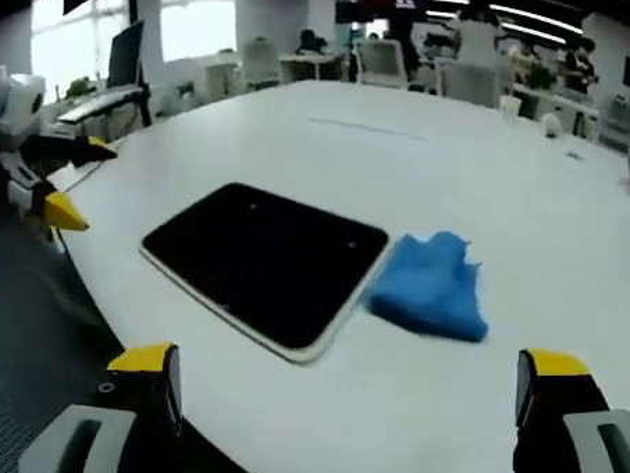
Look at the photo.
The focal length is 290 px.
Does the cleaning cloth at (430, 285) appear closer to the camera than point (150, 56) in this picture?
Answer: yes
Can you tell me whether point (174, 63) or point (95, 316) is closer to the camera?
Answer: point (95, 316)
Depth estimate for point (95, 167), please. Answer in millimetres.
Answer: 499
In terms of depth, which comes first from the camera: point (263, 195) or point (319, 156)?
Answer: point (263, 195)
